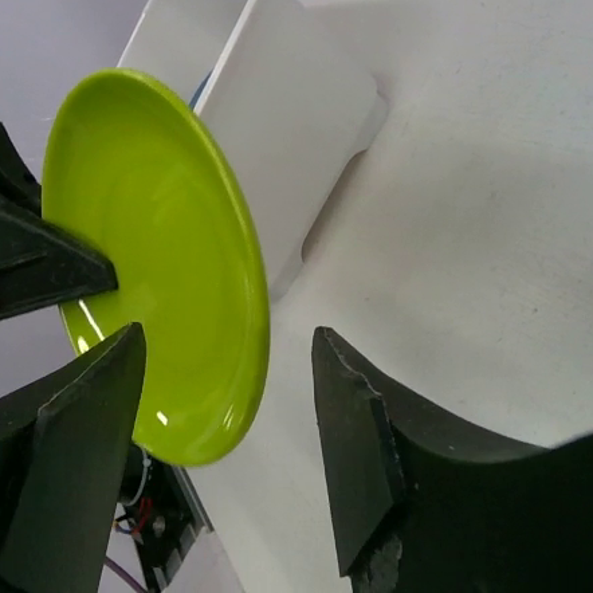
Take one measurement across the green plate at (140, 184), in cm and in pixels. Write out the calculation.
True size ≈ 13.9 cm
Edges: (122, 70), (194, 464)
Apparent size = √((194 − 122)² + (464 − 70)²) = 401 px
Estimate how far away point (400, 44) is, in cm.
48.8
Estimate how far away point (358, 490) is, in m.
0.09
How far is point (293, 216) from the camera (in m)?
0.45
